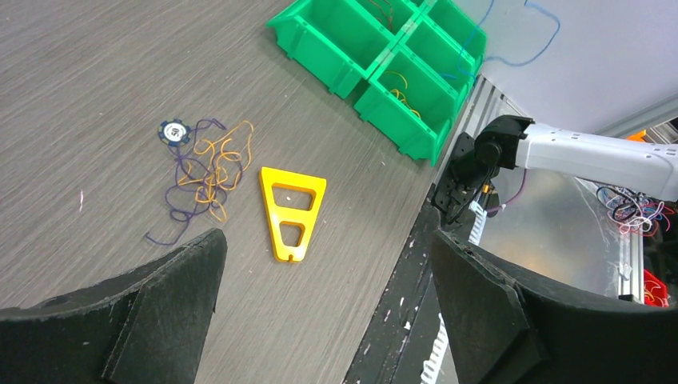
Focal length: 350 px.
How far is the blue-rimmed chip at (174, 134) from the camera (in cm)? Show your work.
True size ≈ 3.7 cm
Edge pixels: (174, 119), (174, 146)
Size in the image = 146 - 119 = 27 px
Depth = focal length * true size / size in the image = 350 * 3.7 / 27 = 48.0 cm
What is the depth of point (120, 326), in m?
0.073
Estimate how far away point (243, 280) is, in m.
0.425
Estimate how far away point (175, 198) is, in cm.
42.4
